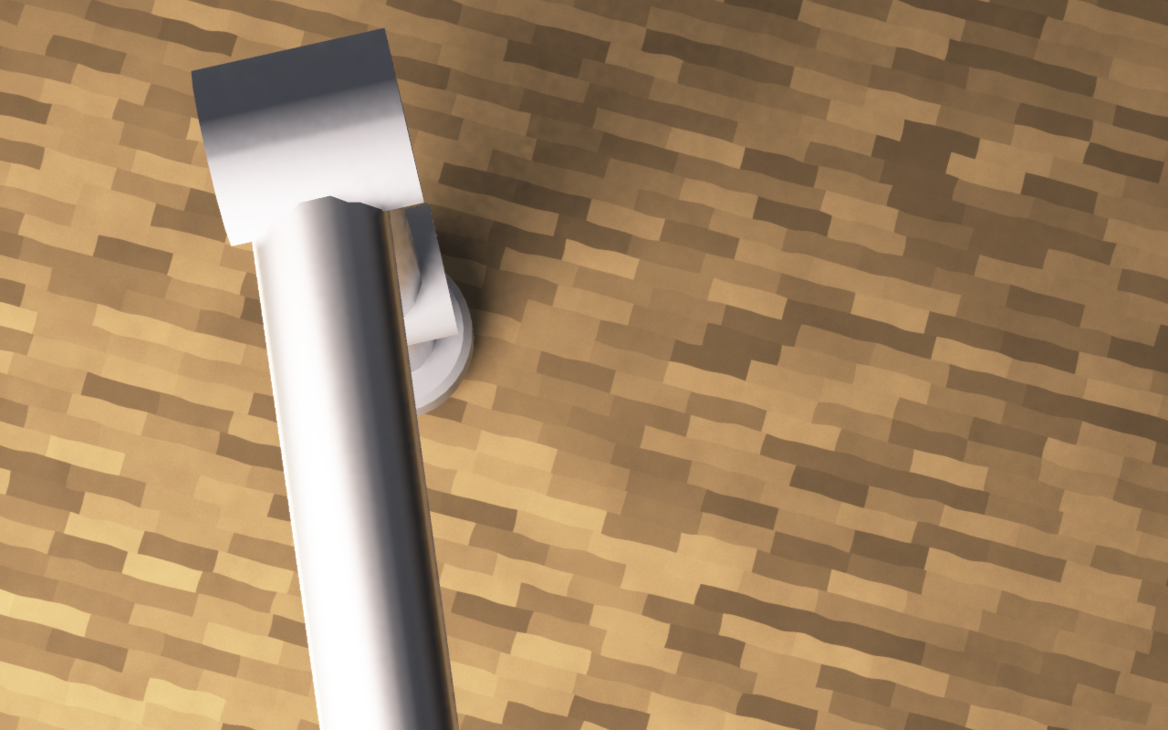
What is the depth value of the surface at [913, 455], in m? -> 1.81
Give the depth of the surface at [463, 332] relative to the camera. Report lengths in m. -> 1.79
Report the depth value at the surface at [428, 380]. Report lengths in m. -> 1.78
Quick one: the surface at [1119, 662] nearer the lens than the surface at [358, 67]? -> No
